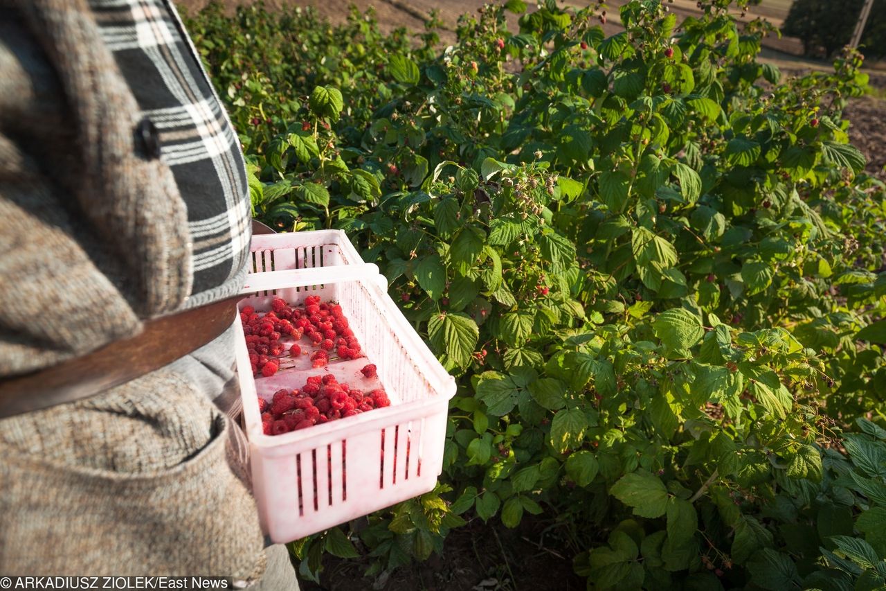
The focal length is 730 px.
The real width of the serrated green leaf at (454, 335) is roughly 68 mm.
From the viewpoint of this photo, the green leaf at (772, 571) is 999 mm away.
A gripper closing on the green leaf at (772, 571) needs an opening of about 54 mm.
